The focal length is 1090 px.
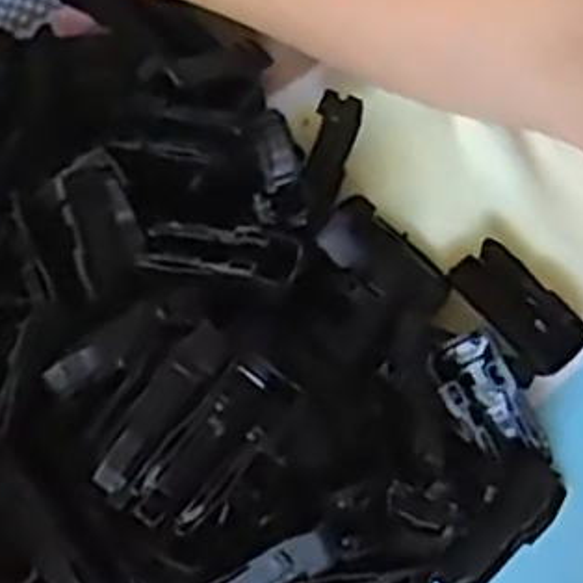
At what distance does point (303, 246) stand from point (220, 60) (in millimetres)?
84

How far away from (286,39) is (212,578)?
0.590ft

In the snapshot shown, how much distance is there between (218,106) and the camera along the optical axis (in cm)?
33.7

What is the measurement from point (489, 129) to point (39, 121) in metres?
0.15

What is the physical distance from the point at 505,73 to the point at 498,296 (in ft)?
0.23

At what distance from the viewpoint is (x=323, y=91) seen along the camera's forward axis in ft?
1.22

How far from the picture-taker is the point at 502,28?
0.33 meters

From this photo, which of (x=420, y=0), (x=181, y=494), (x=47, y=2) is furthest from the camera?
(x=47, y=2)

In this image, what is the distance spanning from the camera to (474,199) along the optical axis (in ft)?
1.18

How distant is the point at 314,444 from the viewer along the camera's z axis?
29.5 cm

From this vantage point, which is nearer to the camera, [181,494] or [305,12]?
[181,494]

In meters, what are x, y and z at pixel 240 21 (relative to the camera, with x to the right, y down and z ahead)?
(-0.017, -0.091, 0.366)

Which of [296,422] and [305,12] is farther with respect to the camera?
[305,12]

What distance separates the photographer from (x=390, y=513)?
31.6 cm

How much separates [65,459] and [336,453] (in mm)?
70

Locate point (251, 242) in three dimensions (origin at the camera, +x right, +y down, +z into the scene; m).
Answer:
(-0.011, -0.014, 0.311)

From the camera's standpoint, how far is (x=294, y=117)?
37.7cm

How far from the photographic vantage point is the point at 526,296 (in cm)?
34.3

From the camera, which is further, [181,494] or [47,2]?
[47,2]

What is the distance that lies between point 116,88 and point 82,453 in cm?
13.0

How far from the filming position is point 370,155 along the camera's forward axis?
366mm

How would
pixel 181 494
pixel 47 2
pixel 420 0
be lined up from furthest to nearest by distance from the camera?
pixel 47 2
pixel 420 0
pixel 181 494

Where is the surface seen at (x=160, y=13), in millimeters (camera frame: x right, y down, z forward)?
(-45, -95, 375)
